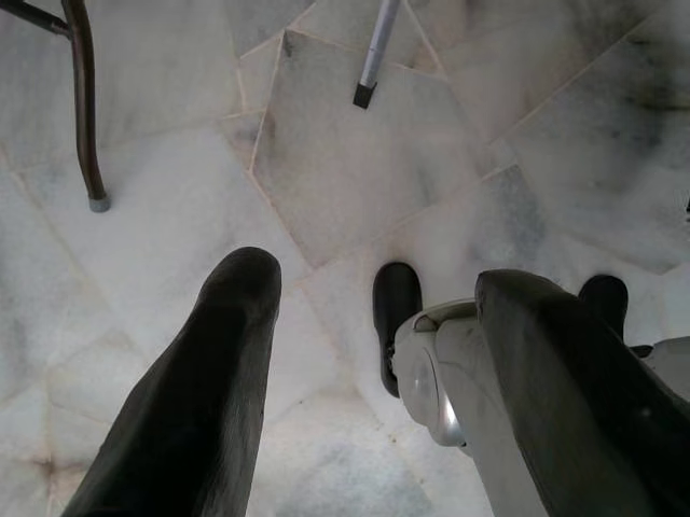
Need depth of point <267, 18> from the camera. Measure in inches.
Approximately 24.3 in.

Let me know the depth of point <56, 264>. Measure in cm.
64.1 cm, roughly.

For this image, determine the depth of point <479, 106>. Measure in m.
Estimated at 0.624 m.

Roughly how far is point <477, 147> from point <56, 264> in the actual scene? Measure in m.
Looks like 0.639 m.

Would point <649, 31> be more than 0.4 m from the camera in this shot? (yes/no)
yes

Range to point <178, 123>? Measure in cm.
Around 62.9 cm.

